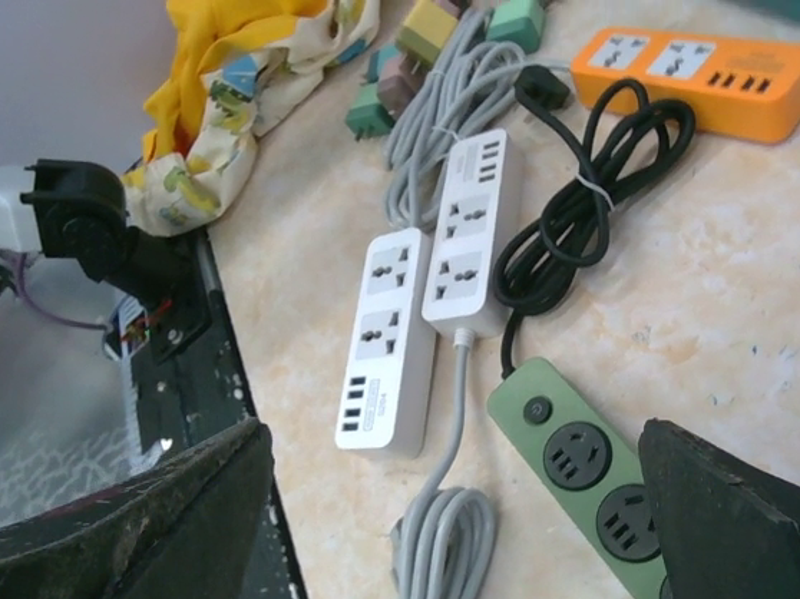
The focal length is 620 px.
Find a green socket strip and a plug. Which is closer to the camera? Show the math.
Green socket strip: pixel (584, 462), depth ~ 31.2 cm
Plug: pixel (532, 78), depth ~ 46.2 cm
Compare the depths: 31.2 < 46.2
Answer: green socket strip
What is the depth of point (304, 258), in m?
0.56
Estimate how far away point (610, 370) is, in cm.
36.3
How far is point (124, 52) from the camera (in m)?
0.74
